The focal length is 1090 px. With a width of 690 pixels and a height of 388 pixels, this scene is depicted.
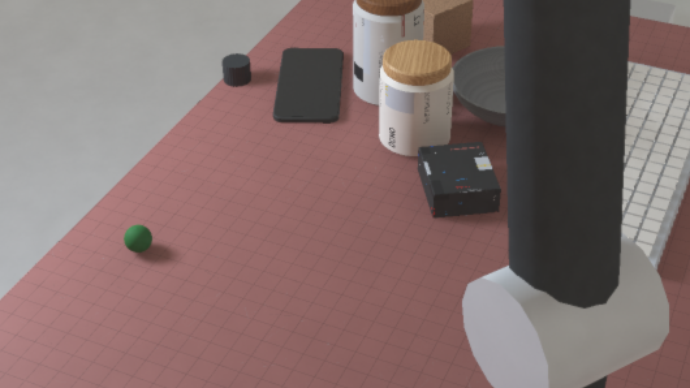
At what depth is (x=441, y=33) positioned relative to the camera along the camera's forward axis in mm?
1319

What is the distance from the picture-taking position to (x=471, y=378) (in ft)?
3.049

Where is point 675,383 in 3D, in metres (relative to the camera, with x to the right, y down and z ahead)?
(0.280, 0.160, 0.922)

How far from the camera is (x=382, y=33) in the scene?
1193mm

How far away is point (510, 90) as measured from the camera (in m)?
0.624

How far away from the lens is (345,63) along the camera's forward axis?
1.337 m

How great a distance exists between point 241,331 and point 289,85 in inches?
15.64

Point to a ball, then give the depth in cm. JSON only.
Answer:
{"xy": [138, 238], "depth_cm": 104.4}

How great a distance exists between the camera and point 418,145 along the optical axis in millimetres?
1164

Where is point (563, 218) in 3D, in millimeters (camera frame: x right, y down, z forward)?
(128, 14, 638)

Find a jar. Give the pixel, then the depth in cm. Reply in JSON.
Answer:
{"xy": [415, 97], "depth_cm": 112.6}

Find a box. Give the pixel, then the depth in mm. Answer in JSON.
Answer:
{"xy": [458, 180], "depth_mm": 1098}

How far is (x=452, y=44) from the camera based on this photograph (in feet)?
4.405

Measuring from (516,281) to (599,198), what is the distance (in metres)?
0.079

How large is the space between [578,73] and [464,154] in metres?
0.542

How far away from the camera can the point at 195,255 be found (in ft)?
3.470
